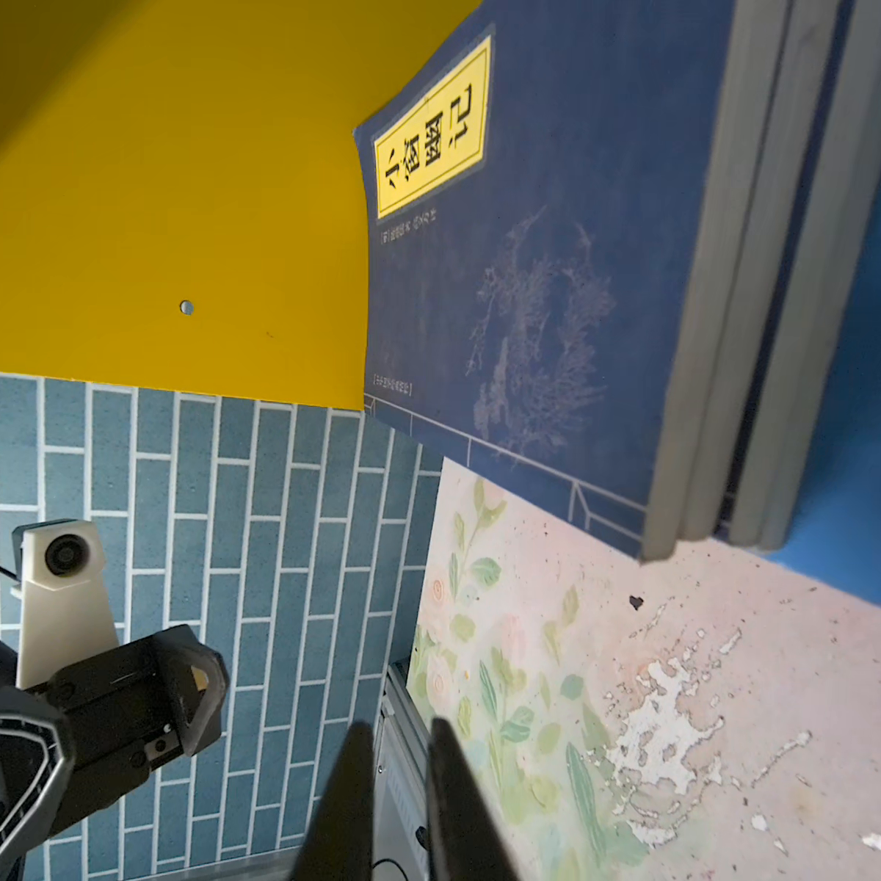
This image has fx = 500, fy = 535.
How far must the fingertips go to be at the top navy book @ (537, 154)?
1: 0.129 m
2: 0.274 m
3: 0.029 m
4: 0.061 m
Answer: 1
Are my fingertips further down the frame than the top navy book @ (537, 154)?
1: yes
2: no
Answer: 1
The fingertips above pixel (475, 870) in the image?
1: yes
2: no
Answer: 1
